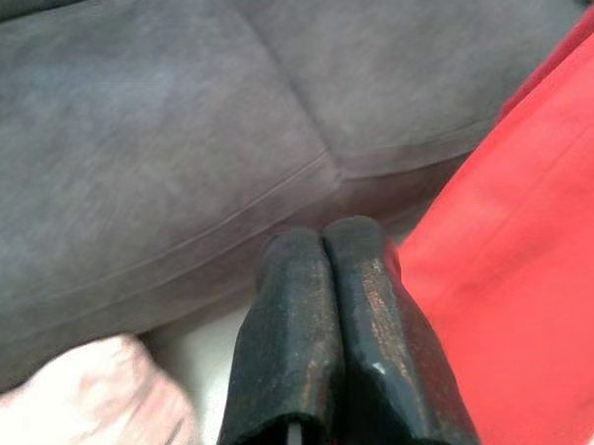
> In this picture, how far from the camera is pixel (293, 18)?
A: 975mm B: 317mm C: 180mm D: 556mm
D
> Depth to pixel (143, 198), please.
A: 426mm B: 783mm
A
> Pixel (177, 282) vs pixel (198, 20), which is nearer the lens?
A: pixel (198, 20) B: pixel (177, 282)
B
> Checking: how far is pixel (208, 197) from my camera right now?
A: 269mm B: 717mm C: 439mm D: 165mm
C
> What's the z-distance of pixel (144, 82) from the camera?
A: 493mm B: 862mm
A
